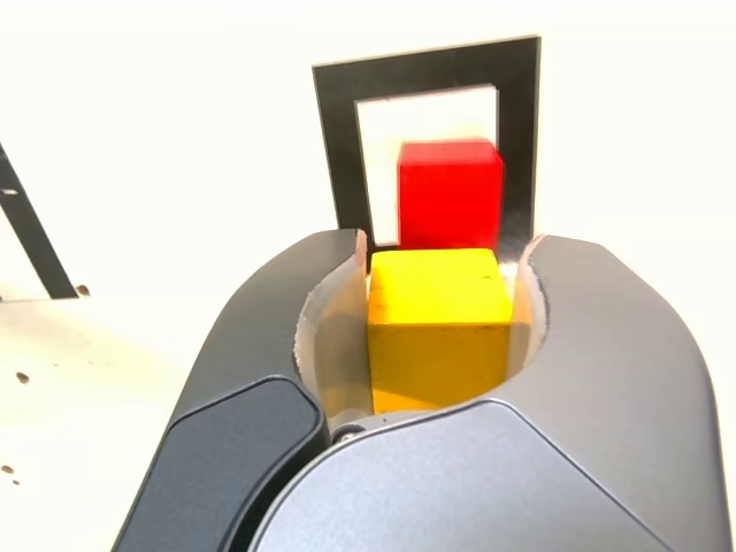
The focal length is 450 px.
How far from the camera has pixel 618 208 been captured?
204 mm

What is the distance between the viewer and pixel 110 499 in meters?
0.37

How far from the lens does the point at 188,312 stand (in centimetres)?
26.6

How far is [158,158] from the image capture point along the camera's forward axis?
0.22 meters

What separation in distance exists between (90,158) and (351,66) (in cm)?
14.3

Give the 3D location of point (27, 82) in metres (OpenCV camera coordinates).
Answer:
(-0.163, -0.094, 0.214)

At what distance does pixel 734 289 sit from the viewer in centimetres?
21.3

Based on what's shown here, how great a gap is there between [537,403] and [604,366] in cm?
1.3

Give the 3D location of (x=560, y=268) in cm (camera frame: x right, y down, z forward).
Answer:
(3.9, -0.2, 8.8)

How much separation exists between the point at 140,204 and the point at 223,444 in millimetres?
206

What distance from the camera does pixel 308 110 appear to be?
202mm

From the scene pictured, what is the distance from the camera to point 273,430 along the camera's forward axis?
6.7cm

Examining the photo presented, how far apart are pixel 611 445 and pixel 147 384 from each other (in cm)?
30.5

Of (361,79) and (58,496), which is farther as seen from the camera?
(58,496)

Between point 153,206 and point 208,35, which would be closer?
point 208,35

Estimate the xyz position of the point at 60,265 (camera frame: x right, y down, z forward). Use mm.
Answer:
(-179, -7, 262)

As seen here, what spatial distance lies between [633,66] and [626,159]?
0.123 feet

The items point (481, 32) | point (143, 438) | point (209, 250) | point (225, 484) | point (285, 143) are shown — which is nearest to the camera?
point (225, 484)

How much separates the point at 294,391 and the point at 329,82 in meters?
0.16

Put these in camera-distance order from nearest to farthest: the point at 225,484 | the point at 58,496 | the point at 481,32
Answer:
the point at 225,484
the point at 481,32
the point at 58,496

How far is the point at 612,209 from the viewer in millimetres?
205

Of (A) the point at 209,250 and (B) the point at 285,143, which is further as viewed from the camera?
(A) the point at 209,250

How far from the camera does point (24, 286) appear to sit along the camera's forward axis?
10.75 inches
